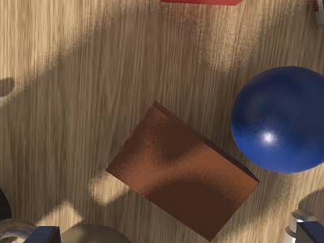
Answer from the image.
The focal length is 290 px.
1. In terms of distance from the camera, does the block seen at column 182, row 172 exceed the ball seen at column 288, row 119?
yes
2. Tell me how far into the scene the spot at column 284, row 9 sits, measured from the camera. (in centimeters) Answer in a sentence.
In this image, the depth of the spot at column 284, row 9 is roughly 17.4 cm.
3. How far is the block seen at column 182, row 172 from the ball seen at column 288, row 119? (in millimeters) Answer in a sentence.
Measured point to point, the block seen at column 182, row 172 and the ball seen at column 288, row 119 are 63 mm apart.
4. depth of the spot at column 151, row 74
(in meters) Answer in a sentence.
The camera is separated from the spot at column 151, row 74 by 0.180 m.
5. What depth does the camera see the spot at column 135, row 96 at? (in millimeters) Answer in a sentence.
From the viewpoint of this photo, the spot at column 135, row 96 is 182 mm away.
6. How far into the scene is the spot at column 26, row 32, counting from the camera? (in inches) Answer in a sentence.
From where the picture was taken, the spot at column 26, row 32 is about 6.9 in away.
